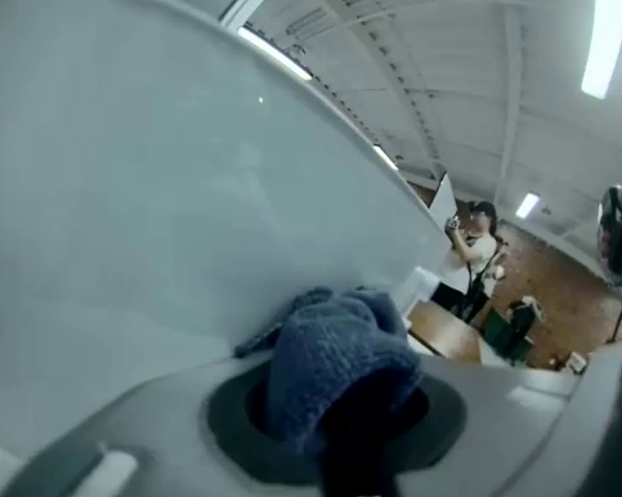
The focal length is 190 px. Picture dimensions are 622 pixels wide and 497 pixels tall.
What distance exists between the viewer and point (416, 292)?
24.7cm

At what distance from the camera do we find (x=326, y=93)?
9.596 ft

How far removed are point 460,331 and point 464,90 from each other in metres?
2.53

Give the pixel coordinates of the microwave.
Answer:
[134,174]

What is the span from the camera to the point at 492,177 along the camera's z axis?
2.56 metres

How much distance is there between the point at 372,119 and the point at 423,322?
378.8 cm

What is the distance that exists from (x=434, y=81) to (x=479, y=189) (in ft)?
9.26

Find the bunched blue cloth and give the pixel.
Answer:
(334, 361)

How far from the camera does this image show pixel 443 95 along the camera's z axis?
171.9cm

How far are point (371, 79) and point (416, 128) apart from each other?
1.05 metres

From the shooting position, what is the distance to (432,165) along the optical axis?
11.759ft

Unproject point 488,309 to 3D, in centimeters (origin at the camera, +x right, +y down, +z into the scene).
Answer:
(348.8, 123.8, 288.3)

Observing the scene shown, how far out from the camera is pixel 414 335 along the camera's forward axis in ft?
1.75

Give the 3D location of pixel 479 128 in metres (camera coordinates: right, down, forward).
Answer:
(2.267, -1.640, 1.820)

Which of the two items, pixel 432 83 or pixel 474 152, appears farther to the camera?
pixel 474 152

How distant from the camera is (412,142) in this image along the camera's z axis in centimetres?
317.1

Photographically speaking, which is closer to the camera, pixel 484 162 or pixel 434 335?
pixel 434 335

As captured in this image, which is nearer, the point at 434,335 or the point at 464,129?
the point at 434,335

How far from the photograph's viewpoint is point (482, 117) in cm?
162.4
